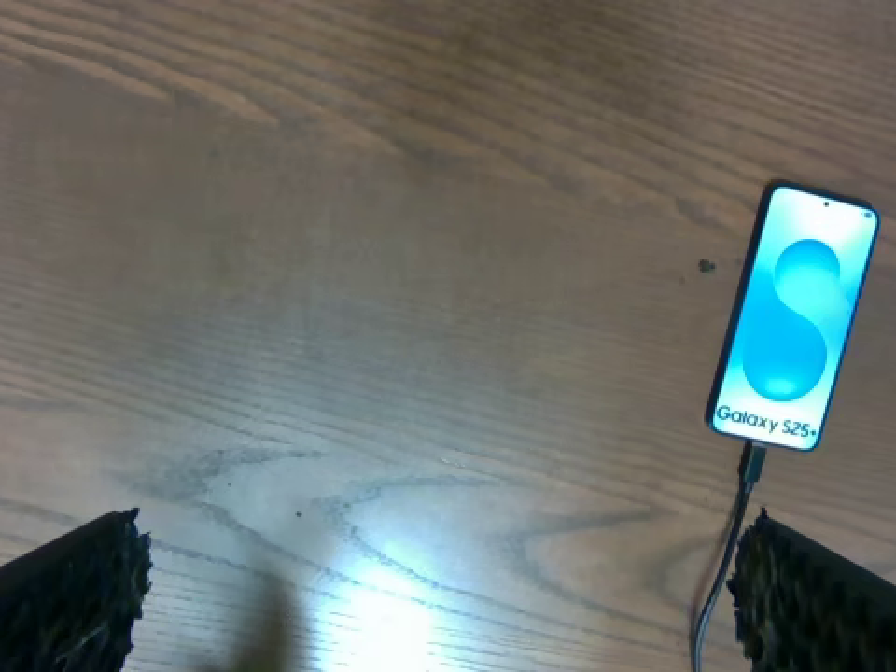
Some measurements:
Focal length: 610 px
<question>how far r the fingers from the phone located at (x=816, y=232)
I need it in centimeters.</question>
<answer>37.4 centimeters</answer>
